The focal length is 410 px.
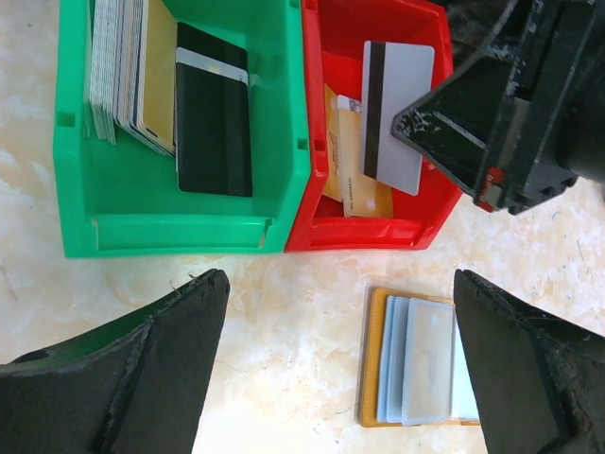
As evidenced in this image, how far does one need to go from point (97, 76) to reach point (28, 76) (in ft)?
0.234

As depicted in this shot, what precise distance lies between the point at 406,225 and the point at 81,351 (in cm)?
23.2

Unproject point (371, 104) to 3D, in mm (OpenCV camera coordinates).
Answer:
(43, -76, 249)

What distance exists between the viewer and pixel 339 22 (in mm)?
297

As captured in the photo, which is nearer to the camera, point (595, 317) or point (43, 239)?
point (43, 239)

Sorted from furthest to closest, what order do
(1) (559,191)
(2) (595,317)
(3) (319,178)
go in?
1. (2) (595,317)
2. (3) (319,178)
3. (1) (559,191)

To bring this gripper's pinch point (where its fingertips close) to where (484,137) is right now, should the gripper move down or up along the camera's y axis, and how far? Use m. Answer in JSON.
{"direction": "up", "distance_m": 0.062}

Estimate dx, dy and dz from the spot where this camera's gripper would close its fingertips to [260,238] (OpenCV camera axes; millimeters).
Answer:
(-39, -12, 106)

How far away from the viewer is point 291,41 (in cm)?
23.9

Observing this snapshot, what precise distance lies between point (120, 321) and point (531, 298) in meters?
0.410

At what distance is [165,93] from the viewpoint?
10.00 inches

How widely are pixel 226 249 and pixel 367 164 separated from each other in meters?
0.105

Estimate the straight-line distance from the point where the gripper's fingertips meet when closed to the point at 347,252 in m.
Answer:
0.173

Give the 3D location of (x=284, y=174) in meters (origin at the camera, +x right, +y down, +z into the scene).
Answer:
(-0.010, -0.030, 0.236)

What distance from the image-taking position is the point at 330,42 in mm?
321

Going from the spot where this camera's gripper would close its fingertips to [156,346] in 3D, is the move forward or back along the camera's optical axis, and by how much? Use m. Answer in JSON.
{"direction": "back", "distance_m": 0.054}

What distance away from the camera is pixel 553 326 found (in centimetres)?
8.7

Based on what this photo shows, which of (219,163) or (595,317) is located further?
(595,317)

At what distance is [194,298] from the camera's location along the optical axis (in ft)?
0.388

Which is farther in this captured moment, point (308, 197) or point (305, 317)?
point (305, 317)

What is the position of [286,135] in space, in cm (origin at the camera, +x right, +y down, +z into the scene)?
(-0.8, -5.2, 23.4)

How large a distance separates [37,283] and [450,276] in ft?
1.002

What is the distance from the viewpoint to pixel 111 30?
220mm

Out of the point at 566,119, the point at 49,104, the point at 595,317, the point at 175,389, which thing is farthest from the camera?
the point at 595,317

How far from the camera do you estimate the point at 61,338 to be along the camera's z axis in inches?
9.39

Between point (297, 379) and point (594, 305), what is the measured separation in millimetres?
371

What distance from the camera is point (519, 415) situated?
0.299 feet
